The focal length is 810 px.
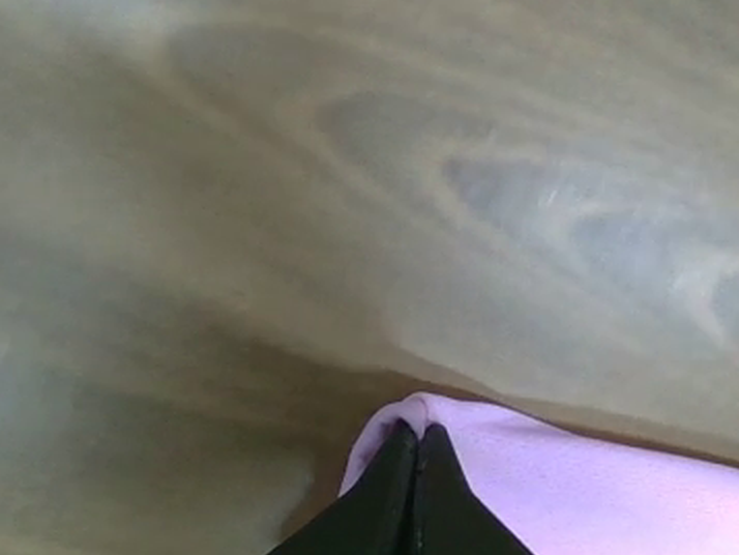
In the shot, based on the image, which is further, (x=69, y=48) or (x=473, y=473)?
(x=473, y=473)

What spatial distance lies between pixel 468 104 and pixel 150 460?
86 mm

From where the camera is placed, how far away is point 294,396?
0.15 m

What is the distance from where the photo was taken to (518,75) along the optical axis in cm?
14.6

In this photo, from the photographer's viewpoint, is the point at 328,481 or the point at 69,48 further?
the point at 328,481

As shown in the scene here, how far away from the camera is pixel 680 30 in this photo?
0.490 ft

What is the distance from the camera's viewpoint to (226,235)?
143mm

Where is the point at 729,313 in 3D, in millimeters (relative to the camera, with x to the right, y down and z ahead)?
(76, 7, 164)

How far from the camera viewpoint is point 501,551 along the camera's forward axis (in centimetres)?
8.4

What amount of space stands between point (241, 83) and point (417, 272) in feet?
0.15

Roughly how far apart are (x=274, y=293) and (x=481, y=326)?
1.56 inches

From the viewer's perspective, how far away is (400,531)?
0.317 feet

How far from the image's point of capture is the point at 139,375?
14.6cm

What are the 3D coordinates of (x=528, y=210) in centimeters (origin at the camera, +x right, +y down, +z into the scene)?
(3.0, -1.3, 15.2)

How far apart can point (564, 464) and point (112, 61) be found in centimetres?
10.9

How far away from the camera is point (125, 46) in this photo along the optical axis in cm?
13.5

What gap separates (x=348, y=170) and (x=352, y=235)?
0.01 meters

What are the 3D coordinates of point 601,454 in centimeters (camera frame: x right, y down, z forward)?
(4.8, 3.6, 16.0)

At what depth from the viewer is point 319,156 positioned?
14.3 cm
